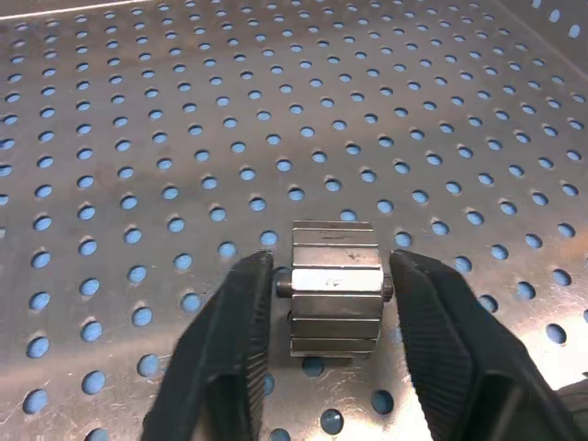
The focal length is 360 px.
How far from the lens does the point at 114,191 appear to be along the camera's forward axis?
153mm

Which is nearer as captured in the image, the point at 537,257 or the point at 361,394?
the point at 361,394

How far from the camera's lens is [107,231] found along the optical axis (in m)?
0.142

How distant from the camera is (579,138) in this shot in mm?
179

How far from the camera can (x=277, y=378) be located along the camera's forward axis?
115 millimetres

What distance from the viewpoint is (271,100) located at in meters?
0.187

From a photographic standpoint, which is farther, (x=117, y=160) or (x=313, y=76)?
(x=313, y=76)

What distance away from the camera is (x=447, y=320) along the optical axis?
67mm

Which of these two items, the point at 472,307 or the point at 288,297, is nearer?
the point at 472,307

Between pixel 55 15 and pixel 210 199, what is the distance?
0.178 m

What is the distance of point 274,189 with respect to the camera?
156mm

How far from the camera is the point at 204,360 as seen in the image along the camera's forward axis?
0.201 feet

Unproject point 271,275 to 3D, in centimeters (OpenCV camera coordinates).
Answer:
(-0.4, 1.3, 8.8)

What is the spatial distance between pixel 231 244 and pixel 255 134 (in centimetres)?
5.9

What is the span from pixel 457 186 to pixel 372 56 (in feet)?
0.322

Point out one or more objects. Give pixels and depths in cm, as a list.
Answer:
- metal roller [334, 288]: 10.0 cm

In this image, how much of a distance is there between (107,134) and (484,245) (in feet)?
0.571

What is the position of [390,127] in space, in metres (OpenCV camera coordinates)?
(0.050, -0.046, 0.179)
